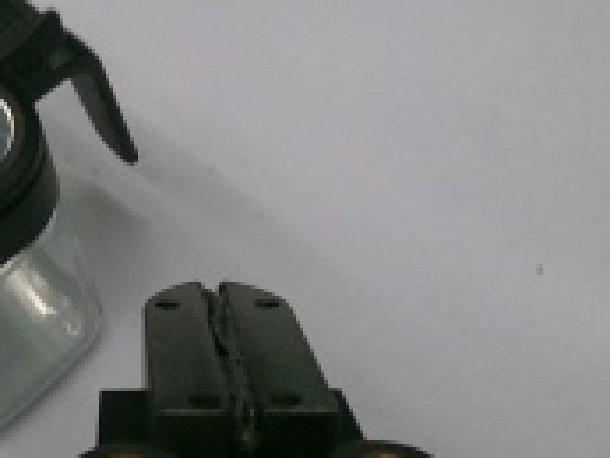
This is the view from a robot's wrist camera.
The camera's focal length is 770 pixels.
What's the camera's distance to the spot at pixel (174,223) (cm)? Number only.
23.1
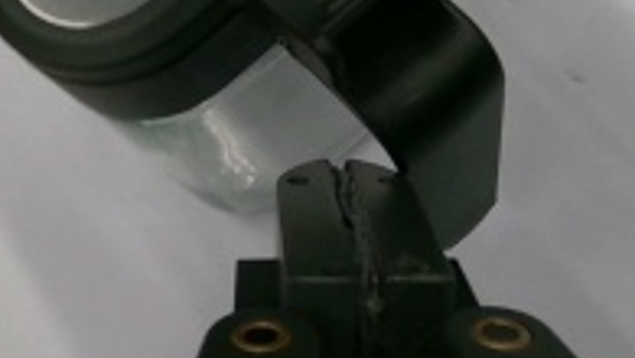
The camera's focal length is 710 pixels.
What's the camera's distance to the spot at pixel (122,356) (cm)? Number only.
16.0
